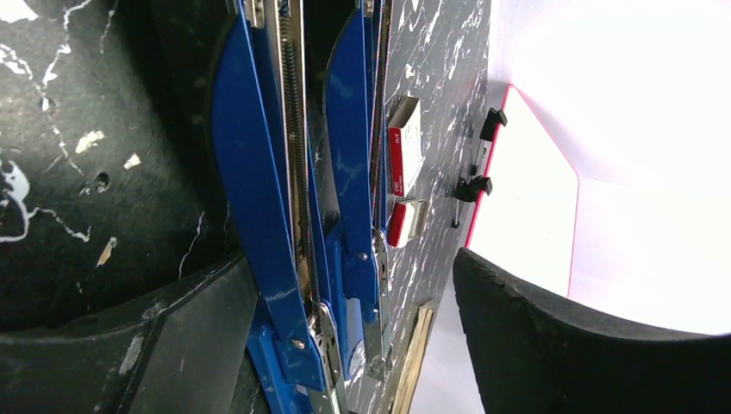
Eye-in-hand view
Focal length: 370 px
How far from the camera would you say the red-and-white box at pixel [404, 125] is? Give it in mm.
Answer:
257 millimeters
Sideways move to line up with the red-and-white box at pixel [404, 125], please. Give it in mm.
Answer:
right by 34 millimeters
